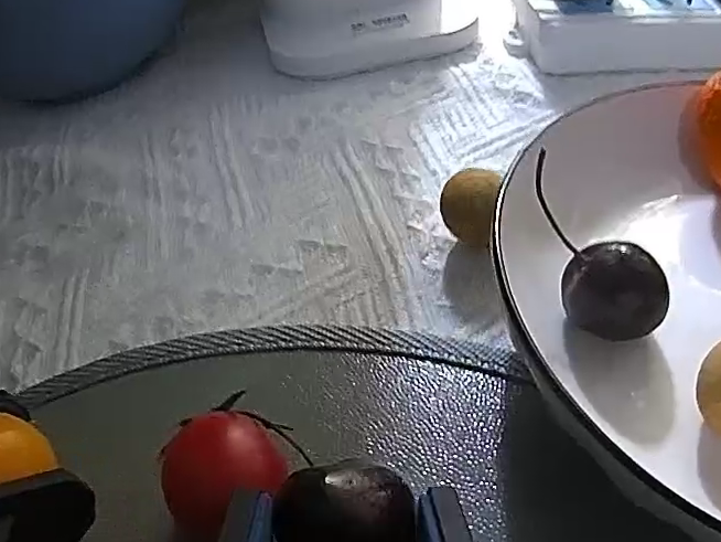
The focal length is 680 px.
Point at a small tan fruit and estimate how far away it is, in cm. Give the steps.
Location: (470, 205)
Opposite edges: (460, 242), (474, 167)
Apparent size = sqrt((474 - 460)**2 + (242 - 167)**2) = 76 px
Real size ~ 2.3 cm
Depth = focal length * real size / apparent size = 680 * 2.3 / 76 = 20.6 cm
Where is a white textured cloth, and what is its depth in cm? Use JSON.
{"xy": [87, 225], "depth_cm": 24.4}
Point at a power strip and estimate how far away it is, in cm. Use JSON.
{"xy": [682, 32], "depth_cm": 24.7}
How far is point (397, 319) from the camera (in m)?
0.192
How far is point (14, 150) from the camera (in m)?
0.294
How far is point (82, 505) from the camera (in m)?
0.134
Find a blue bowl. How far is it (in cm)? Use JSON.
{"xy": [65, 16], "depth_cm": 26.1}
